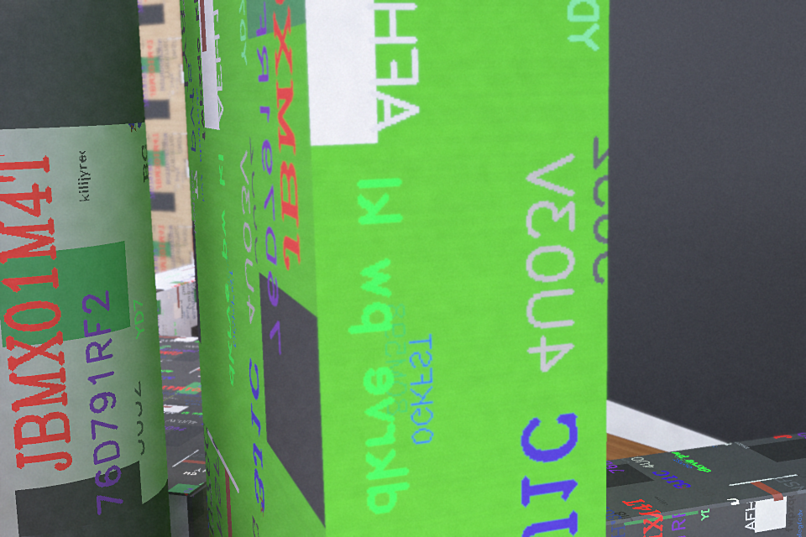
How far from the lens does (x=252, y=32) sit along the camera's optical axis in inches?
9.08

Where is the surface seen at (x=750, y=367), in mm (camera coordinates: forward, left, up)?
(804, -256, -73)

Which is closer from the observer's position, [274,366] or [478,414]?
[478,414]

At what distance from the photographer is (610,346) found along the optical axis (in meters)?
0.94

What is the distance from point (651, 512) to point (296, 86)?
172 mm

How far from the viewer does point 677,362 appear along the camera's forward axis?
87.2 cm

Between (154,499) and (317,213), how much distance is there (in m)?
0.17

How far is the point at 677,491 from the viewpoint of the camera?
31.8 cm

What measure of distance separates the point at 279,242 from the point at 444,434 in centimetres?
5.2

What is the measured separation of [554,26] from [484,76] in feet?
0.05

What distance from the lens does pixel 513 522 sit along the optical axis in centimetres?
21.2

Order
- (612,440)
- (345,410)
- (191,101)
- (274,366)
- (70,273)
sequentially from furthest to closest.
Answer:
(612,440)
(191,101)
(70,273)
(274,366)
(345,410)

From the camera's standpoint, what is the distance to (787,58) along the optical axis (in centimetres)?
74.5

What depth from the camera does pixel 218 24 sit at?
0.889 feet

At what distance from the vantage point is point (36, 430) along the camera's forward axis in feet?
0.96

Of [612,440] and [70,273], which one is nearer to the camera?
[70,273]

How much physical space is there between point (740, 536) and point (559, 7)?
0.18m

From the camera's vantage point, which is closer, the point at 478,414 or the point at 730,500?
the point at 478,414

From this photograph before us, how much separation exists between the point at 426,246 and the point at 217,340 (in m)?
0.13

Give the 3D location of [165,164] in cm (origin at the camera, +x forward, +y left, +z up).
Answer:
(349.1, 76.1, 33.5)

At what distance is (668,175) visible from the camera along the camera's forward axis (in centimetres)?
85.9

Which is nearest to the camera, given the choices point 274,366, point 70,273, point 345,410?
point 345,410

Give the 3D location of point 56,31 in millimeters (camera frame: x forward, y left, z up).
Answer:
(282, 90, 62)
